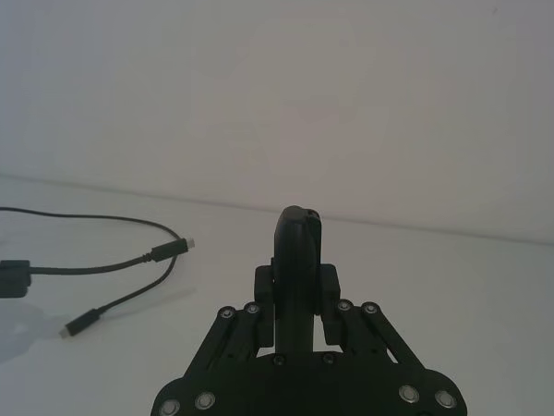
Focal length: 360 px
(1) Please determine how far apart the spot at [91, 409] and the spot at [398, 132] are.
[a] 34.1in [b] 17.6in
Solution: [b]
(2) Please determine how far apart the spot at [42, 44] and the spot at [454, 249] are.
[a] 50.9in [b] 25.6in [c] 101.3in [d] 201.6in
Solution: [b]
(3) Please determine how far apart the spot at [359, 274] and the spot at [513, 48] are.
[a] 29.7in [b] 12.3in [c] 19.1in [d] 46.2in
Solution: [b]
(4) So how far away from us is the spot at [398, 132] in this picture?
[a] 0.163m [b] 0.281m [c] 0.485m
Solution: [c]
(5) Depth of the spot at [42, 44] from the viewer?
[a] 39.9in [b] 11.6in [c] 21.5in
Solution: [c]
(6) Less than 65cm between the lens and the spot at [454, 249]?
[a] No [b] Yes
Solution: [b]
